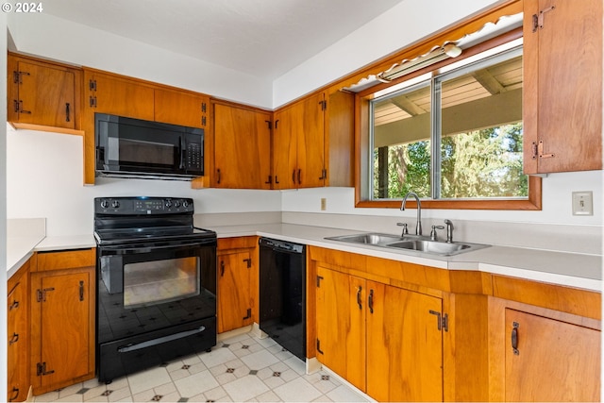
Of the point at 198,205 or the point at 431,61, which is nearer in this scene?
the point at 431,61

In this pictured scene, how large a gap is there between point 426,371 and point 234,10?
2323 millimetres

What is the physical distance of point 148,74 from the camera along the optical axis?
2.43 metres

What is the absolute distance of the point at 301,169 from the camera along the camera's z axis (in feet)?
9.13

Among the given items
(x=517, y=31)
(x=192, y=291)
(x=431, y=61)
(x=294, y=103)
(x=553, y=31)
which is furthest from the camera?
(x=294, y=103)

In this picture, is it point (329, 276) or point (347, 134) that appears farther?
point (347, 134)

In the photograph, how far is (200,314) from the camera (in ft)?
7.71

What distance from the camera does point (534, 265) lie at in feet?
4.00

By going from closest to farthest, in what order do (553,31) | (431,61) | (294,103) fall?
(553,31), (431,61), (294,103)

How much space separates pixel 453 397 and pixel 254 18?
2.42 meters

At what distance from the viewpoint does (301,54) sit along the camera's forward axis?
259cm

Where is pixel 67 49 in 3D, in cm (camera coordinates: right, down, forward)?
(-159, -103, 210)

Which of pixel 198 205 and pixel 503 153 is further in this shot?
pixel 198 205

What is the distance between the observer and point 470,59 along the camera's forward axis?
192 cm

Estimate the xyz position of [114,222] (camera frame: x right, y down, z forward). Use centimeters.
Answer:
(-148, 16, 244)

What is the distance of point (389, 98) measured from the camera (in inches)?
99.4

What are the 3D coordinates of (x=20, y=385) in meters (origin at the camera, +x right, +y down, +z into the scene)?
(-1.49, 0.97, 1.64)

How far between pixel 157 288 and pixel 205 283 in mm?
339

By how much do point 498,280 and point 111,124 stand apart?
2.56 metres

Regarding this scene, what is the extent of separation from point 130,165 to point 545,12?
2.59 metres

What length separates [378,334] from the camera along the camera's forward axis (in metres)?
1.66

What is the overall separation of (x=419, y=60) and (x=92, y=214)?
8.61 ft

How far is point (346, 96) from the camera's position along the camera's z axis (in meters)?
2.62
